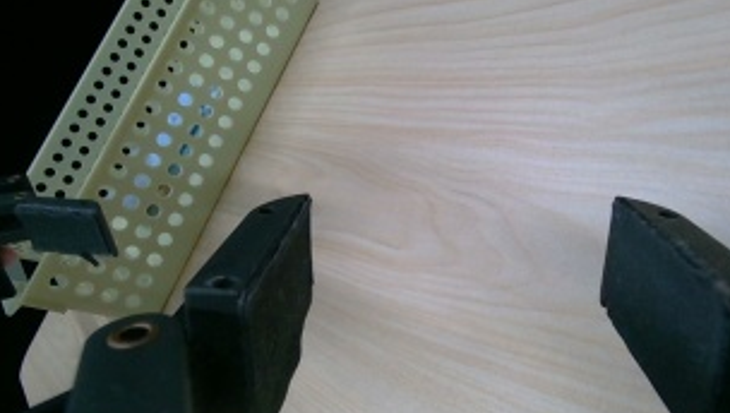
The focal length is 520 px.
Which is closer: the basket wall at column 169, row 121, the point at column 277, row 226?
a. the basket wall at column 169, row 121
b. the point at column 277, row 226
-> b.
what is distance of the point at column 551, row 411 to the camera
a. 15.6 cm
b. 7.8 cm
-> a.
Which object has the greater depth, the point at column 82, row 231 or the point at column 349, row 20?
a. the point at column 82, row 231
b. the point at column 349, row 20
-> b.
